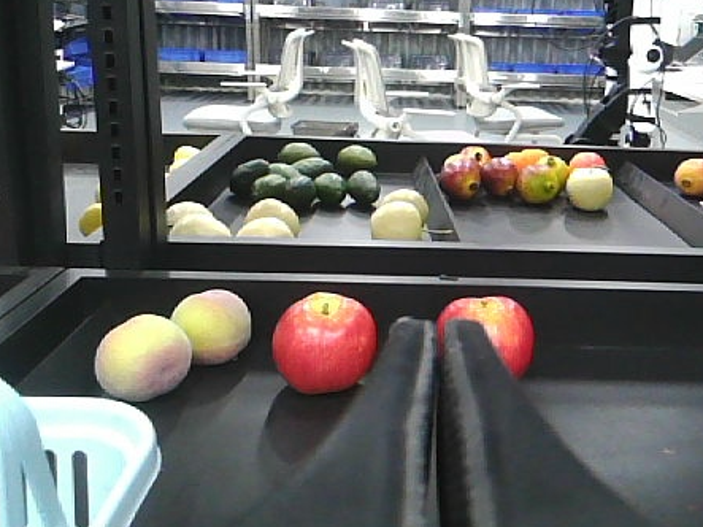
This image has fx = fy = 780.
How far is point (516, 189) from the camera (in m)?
1.485
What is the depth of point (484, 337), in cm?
10.7
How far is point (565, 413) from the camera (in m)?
0.726
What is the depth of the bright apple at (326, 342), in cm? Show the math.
Actual size ≈ 9.7 cm
Opposite edges: (272, 342), (376, 342)
Size in pixels = 376 − 272 = 104 px
Depth = focal length × actual size ÷ size in pixels = 780 × 9.7 ÷ 104 = 72.7 cm
